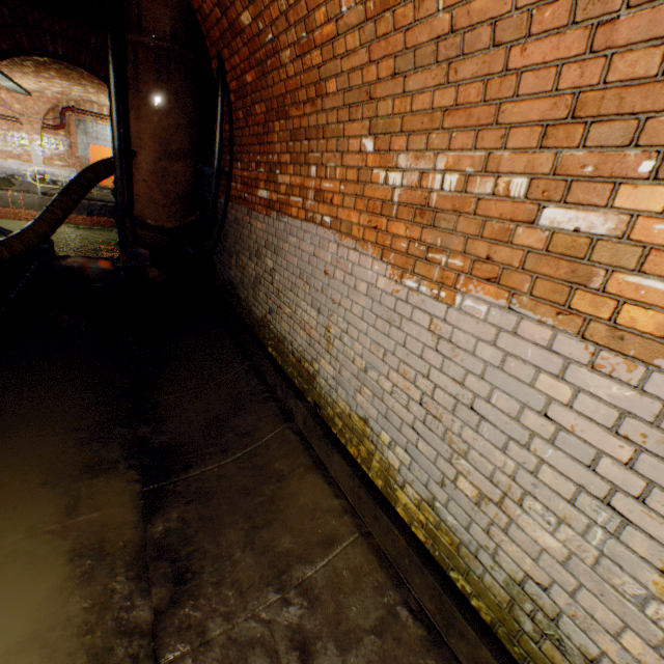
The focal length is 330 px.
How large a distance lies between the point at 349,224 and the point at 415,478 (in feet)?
6.01

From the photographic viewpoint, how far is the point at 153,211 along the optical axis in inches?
177

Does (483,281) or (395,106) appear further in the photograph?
(395,106)

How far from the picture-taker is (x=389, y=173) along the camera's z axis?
2061 millimetres

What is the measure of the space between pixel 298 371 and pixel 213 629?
2056 millimetres

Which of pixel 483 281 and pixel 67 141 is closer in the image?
pixel 483 281

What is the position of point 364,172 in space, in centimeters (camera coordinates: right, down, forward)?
(22, -109, 227)

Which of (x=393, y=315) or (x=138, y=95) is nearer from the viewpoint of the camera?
(x=393, y=315)

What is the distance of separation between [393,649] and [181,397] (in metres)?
3.12

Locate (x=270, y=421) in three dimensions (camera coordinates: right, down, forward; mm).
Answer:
(-631, 917, 3393)

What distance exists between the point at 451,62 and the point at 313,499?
2.89 m

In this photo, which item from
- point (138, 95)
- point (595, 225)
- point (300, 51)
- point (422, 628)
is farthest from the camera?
point (138, 95)

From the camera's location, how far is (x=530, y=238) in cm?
139

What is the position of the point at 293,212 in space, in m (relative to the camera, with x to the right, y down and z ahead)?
(-0.39, -1.19, 3.29)

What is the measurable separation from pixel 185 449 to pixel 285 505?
122 centimetres

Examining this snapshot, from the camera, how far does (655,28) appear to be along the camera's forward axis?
0.98 m

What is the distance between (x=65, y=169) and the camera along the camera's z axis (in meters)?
18.0

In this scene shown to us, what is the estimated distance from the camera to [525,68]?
1295mm

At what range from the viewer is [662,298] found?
42.1 inches

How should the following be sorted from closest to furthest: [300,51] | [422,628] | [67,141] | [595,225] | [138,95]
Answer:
[595,225] → [422,628] → [300,51] → [138,95] → [67,141]

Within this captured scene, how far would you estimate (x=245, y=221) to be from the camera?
4.57 m

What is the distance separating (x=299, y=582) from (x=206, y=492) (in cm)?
108

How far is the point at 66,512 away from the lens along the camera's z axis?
262cm
